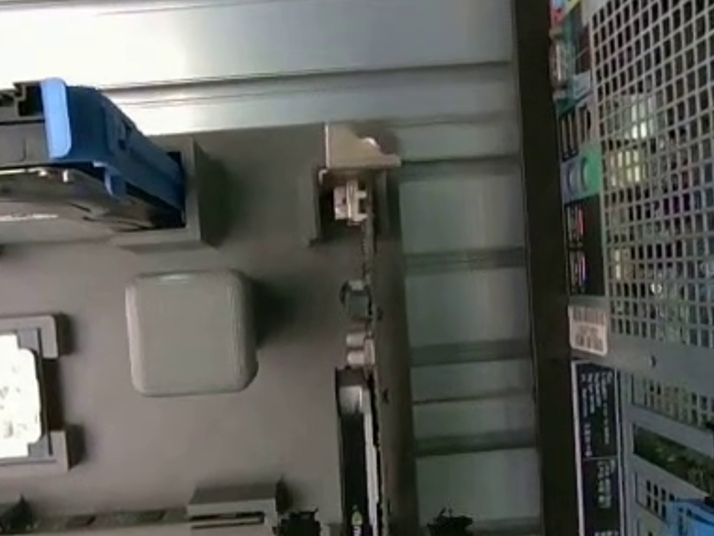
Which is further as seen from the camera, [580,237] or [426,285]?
[426,285]

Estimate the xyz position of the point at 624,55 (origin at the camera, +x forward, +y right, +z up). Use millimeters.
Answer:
(241, 85, 67)

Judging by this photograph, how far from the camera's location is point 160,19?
31.6 cm

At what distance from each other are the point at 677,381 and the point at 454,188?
13.3cm

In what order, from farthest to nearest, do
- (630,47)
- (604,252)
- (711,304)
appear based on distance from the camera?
(604,252)
(630,47)
(711,304)

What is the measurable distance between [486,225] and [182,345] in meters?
0.18

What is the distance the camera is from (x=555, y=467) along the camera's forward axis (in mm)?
305

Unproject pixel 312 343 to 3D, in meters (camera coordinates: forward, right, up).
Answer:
(0.310, -0.019, -0.032)

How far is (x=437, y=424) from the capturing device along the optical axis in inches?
12.52

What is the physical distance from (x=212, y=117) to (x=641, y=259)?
0.18m

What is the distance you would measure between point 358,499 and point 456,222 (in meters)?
0.13

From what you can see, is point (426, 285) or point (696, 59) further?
point (426, 285)

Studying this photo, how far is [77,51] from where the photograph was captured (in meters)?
0.32

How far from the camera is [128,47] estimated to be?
0.32 meters

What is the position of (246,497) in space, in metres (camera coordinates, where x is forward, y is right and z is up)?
(0.288, -0.044, -0.092)

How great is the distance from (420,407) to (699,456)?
4.95 inches

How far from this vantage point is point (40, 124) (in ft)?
0.52

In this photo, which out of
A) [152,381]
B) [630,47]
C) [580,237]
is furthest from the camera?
[580,237]

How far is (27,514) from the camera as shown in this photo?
0.982 feet

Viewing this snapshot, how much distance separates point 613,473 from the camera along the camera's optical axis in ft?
0.99

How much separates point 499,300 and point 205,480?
0.483ft

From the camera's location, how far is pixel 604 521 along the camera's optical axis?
0.30m

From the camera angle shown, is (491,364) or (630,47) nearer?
(630,47)
